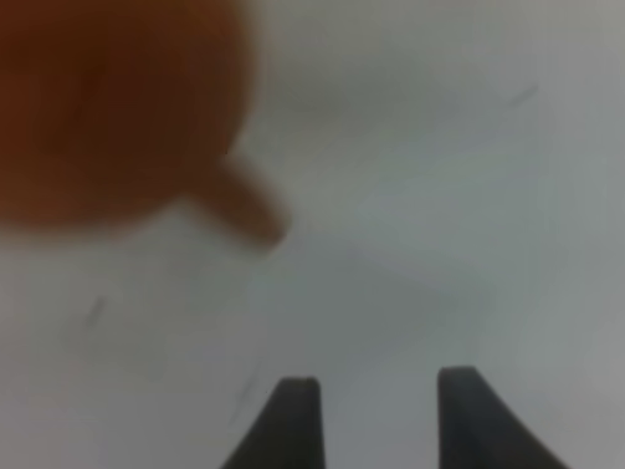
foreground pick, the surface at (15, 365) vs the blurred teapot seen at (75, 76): blurred teapot seen at (75, 76)
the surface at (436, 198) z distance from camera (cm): 27
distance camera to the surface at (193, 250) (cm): 24
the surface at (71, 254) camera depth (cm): 22
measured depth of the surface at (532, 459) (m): 0.09
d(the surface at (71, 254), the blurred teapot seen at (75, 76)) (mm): 53
